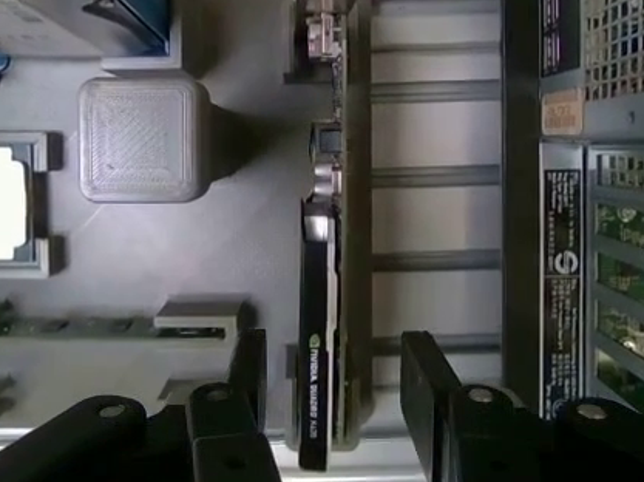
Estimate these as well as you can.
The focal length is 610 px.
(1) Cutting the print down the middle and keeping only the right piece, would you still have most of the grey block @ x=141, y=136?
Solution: no
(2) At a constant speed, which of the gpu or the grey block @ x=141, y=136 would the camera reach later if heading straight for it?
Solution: the gpu
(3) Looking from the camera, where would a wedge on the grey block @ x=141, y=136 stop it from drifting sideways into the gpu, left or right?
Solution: right
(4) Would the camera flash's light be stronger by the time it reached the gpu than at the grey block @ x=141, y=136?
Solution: no
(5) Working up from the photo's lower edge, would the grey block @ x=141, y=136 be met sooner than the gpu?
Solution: no
